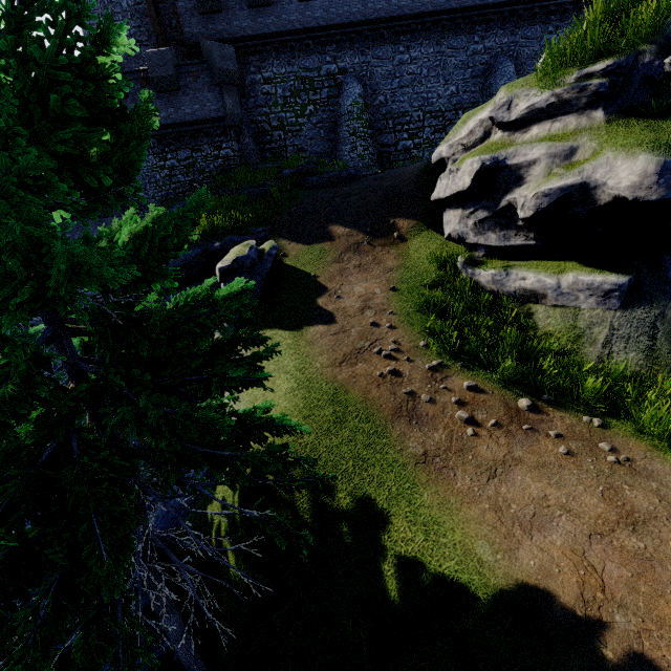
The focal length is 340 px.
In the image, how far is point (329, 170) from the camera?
802 inches

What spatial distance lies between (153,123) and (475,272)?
983cm

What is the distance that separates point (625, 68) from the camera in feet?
25.3

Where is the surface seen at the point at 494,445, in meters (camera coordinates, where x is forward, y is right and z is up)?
(7.13, 3.38, -2.33)

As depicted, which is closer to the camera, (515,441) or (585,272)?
(515,441)

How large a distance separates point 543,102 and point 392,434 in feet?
30.2

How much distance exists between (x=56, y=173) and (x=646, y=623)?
9081mm

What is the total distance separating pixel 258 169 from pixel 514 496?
2001cm

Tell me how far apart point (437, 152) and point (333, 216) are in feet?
19.6

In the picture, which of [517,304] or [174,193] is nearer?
[517,304]

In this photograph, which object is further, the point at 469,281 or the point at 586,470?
the point at 469,281

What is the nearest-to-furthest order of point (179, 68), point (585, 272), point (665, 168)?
point (665, 168) → point (585, 272) → point (179, 68)

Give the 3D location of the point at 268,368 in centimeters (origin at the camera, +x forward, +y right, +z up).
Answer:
(1008, -200, -99)

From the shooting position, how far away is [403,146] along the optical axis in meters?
24.3

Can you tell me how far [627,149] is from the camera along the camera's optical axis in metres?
7.27

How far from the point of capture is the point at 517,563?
16.8 ft

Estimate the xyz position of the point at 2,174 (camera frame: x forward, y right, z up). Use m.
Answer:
(2.70, -2.67, 1.29)

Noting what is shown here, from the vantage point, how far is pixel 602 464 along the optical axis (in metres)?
6.50

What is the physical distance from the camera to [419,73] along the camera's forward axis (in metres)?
22.7

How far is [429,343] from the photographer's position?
389 inches

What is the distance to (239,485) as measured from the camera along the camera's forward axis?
7.04m

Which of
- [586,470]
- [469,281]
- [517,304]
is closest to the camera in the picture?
[586,470]

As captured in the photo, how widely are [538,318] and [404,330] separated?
12.6 feet
